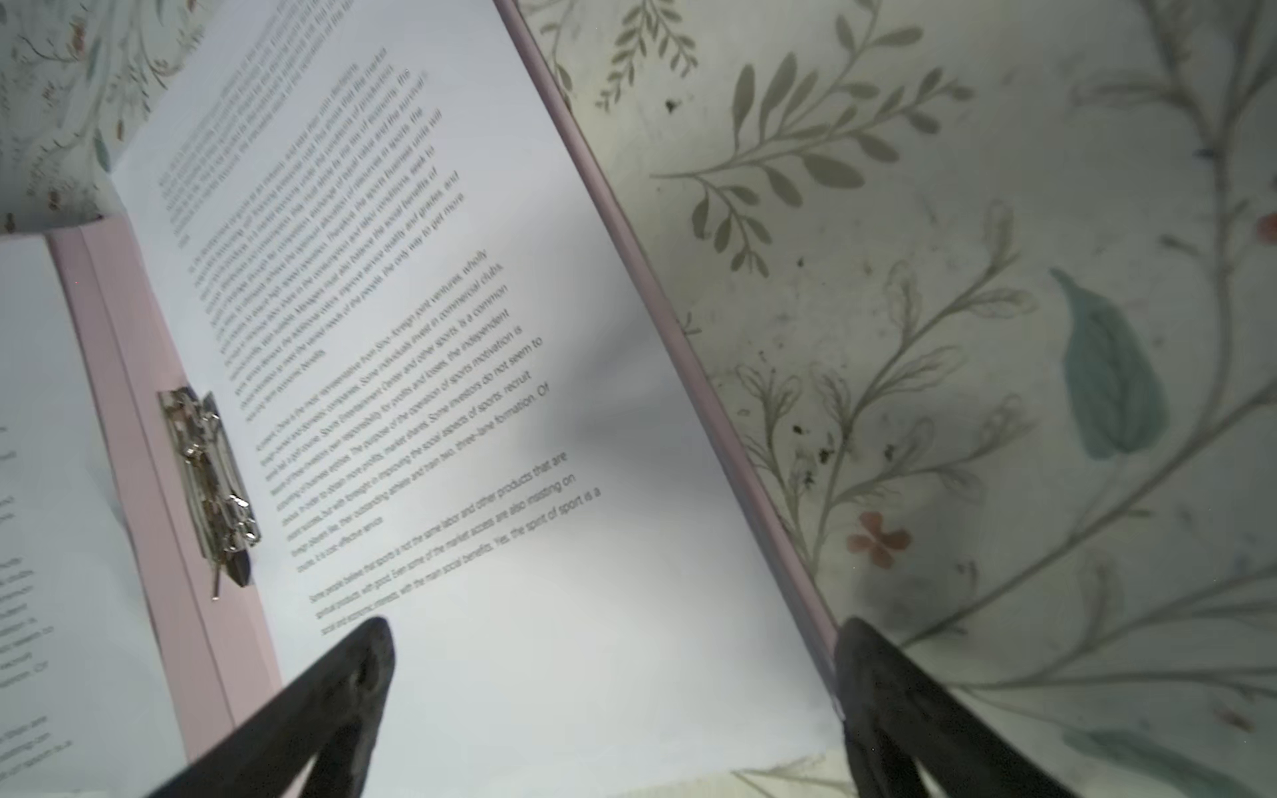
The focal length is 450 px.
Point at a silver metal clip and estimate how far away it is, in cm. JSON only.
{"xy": [219, 505], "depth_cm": 21.0}
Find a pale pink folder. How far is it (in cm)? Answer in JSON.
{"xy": [215, 638], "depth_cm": 20.9}
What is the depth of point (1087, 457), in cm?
8.7
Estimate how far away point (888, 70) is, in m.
0.097
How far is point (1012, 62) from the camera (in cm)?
8.9
